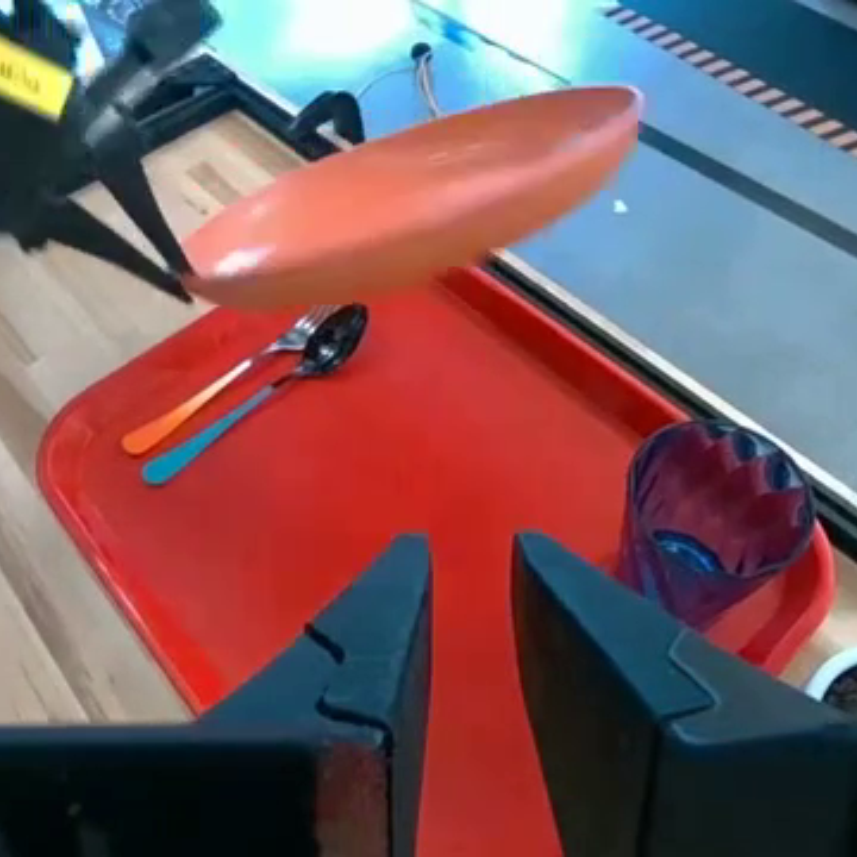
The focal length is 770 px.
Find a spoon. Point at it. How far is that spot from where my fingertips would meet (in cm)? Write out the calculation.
Where the fingertips would meet: pixel (477, 562), depth ≈ 10.9 cm
Spoon: pixel (334, 341), depth ≈ 58.0 cm
Ahead = object depth − fingertip depth = 58.0 − 10.9 = 47.1 cm
Right of the fingertips ≈ -6.2 cm
Down from the fingertips ≈ -8.6 cm
Straight-line distance = √(ahead² + right² + down²) = √(47.1² + (-6.2)² + (-8.6)²) = 48.3 cm
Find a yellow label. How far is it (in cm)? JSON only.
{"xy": [5, 70], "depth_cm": 25.9}
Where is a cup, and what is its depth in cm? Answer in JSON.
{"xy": [720, 498], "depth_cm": 42.7}
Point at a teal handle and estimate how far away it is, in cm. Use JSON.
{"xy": [170, 463], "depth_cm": 54.5}
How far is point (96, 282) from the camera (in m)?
0.663
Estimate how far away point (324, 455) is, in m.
0.544
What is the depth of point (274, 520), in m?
0.517
